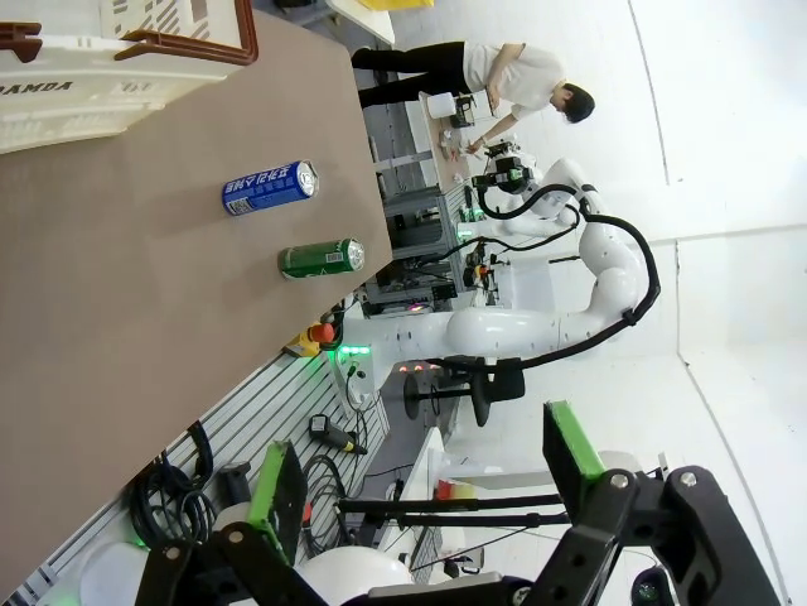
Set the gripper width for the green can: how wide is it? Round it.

5cm

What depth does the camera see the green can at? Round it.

68cm

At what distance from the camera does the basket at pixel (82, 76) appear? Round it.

23cm

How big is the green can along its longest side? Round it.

14cm

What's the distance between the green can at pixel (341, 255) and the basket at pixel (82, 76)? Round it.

47cm

